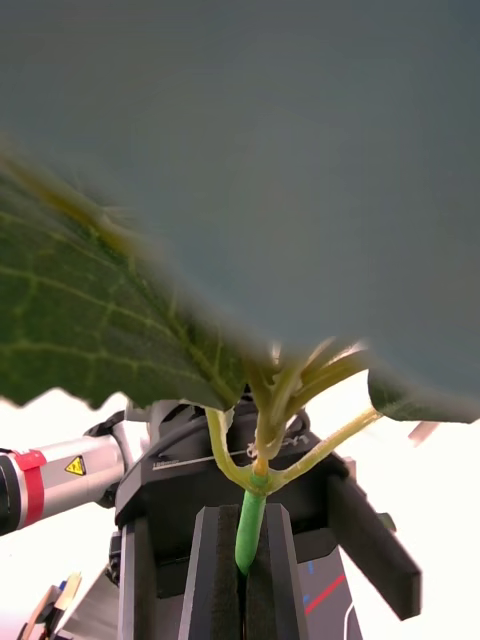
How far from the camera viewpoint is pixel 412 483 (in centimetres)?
59.8

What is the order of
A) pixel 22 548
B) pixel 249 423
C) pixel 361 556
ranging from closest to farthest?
pixel 361 556
pixel 249 423
pixel 22 548

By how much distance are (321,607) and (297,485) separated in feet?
1.926

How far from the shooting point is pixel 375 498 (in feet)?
2.137

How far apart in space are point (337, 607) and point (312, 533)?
537 millimetres

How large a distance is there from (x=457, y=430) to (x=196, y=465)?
1.729ft

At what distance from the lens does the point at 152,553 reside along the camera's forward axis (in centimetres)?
17.9

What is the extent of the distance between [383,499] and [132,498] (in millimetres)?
578

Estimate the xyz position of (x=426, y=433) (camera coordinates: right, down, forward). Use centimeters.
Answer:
(30.6, 18.0, 62.5)

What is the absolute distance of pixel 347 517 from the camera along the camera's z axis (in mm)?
180

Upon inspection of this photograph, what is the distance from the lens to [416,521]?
55.6 centimetres

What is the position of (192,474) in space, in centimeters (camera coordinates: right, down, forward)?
(-2.0, 7.2, 18.4)

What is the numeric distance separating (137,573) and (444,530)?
505 mm

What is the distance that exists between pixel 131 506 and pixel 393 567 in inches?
4.45

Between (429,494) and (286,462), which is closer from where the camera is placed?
(286,462)

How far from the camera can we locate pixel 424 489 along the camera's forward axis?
572mm

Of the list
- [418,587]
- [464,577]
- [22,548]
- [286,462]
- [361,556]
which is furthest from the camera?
[22,548]

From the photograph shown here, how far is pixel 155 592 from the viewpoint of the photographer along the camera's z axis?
159mm

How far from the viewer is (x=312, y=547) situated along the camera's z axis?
0.653ft

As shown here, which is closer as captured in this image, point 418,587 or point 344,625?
point 418,587

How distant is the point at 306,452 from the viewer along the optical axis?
19.7 centimetres

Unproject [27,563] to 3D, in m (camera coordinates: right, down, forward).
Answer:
(-1.601, 1.870, 2.999)

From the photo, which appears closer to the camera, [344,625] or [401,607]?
[401,607]
